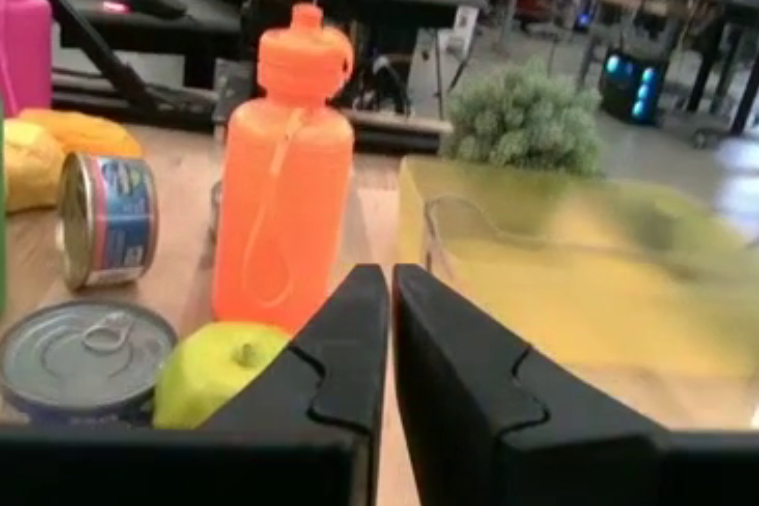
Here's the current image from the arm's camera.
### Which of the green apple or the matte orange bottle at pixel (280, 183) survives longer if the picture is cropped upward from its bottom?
the matte orange bottle

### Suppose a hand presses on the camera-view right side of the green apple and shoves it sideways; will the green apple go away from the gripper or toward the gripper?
away from the gripper

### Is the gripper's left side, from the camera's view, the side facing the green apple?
yes

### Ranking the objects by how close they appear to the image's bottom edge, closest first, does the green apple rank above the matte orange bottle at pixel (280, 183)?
yes

